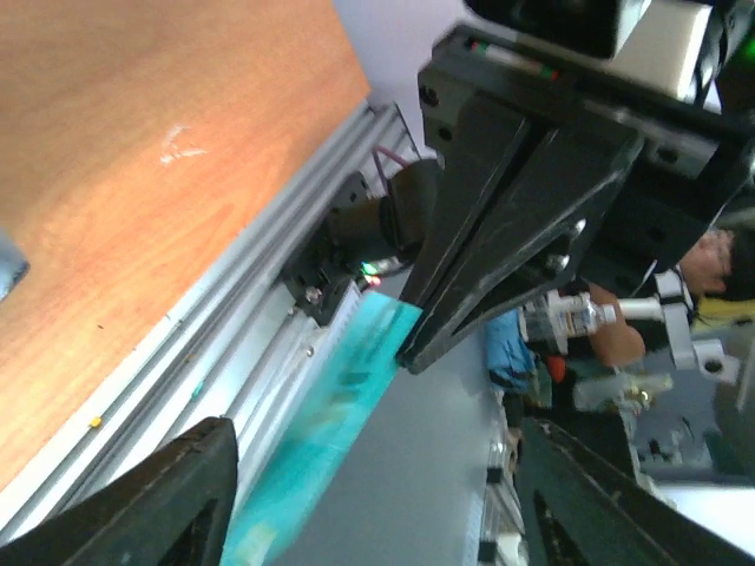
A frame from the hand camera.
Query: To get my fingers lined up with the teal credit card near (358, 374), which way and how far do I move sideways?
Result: Measured left/right from the fingertips, the teal credit card near (358, 374) sits 0.5 cm left.
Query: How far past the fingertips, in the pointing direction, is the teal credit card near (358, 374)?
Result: The along-axis distance from the fingertips to the teal credit card near (358, 374) works out to 3.1 cm.
